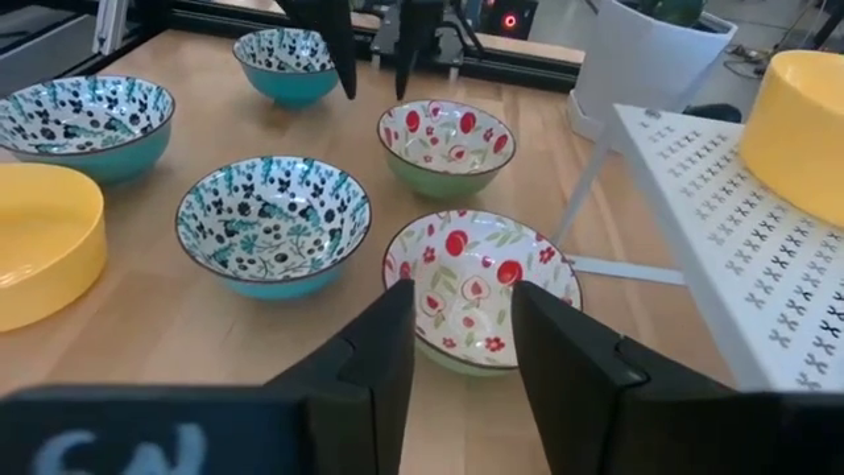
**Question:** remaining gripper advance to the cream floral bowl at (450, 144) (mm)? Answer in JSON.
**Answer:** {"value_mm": 382}

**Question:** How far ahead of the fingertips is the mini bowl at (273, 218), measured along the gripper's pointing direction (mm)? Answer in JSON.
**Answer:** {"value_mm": 231}

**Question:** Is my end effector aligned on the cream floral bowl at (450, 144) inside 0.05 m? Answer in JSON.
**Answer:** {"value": true}

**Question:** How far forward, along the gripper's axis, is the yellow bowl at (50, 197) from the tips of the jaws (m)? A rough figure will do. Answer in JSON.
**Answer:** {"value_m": 0.21}

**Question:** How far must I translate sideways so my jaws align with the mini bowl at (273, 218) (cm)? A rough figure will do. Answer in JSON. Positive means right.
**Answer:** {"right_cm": -13}

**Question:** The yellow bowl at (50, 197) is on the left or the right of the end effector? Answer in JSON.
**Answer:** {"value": "left"}

